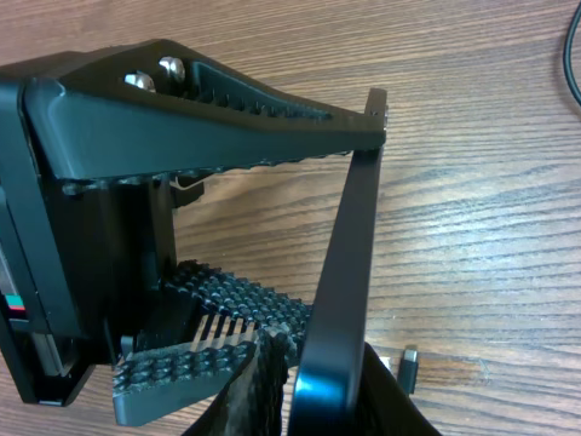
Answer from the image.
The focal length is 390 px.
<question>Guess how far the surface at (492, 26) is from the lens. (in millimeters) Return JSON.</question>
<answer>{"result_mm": 288}</answer>
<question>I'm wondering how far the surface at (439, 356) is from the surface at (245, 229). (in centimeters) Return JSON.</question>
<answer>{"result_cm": 17.2}</answer>
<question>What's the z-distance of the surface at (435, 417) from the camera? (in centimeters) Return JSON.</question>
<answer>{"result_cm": 24.5}</answer>
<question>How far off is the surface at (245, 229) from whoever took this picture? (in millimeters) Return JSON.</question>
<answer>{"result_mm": 321}</answer>
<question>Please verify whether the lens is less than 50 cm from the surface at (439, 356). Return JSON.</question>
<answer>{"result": true}</answer>
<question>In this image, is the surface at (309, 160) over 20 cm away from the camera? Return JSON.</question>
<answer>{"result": true}</answer>
